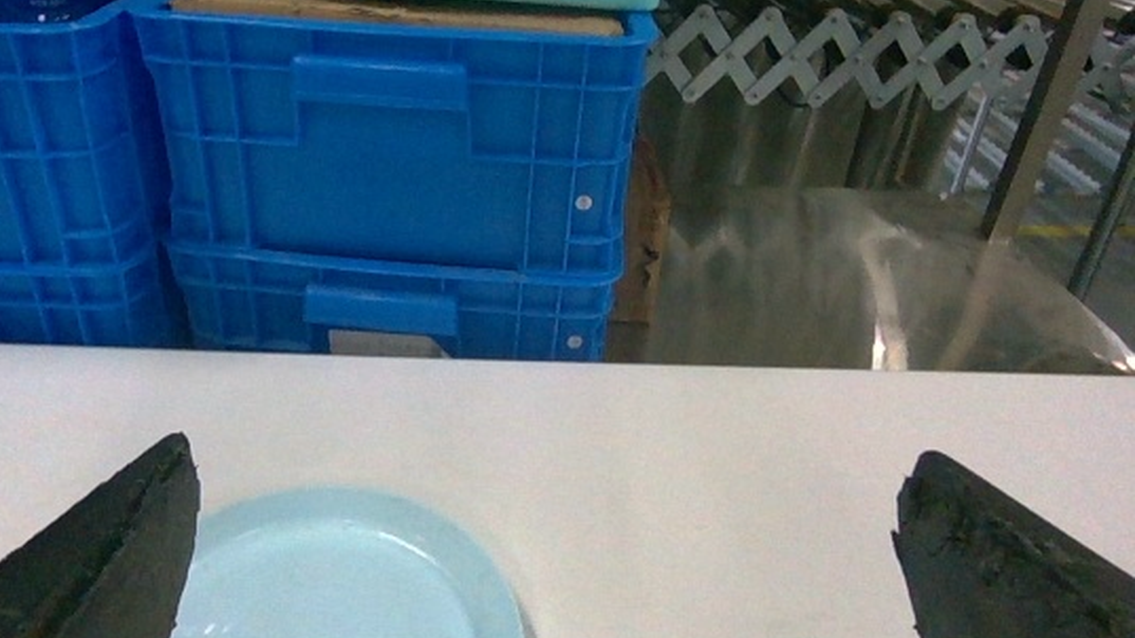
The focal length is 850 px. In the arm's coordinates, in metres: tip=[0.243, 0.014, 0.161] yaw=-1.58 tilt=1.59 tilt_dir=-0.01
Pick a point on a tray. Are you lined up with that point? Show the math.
Tray: at (343, 628)
Where the gripper would land if it went straight down: below the picture
Offset right in the picture: about -0.065 m
Offset up in the picture: about 0.175 m
Picture right, in the arm's axes = (cos(yaw), sin(yaw)) = (cos(-1.58), sin(-1.58)) = (-0.009, -1.000)
Picture up, in the arm's axes = (-sin(yaw), cos(yaw)) = (1.000, -0.009)
Move = offset right * picture right + offset up * picture up = -0.065 * (-0.009, -1.000) + 0.175 * (1.000, -0.009) = (0.176, 0.063) m
Goal = tip + move = (0.243, 0.014) + (0.176, 0.063) = (0.419, 0.077) m
Distance to move = sqrt(0.176^2 + 0.063^2) = 0.187 m
Lined up (within 0.02 m)? 0.187 >= 0.02, so no
